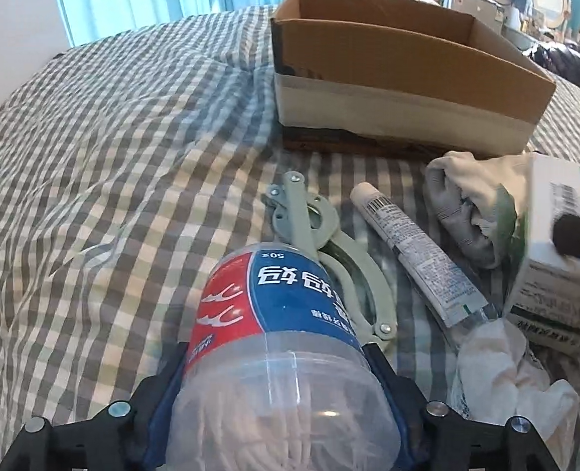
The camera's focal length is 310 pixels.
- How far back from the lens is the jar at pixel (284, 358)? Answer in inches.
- approximately 2.8 inches
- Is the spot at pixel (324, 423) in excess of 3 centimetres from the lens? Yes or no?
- yes
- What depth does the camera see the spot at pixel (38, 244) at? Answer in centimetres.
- approximately 17.3 centimetres
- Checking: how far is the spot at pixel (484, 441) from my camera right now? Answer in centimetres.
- approximately 5.8 centimetres
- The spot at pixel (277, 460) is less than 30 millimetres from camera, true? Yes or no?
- no
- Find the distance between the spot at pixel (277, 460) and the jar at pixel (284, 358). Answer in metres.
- approximately 0.026 metres
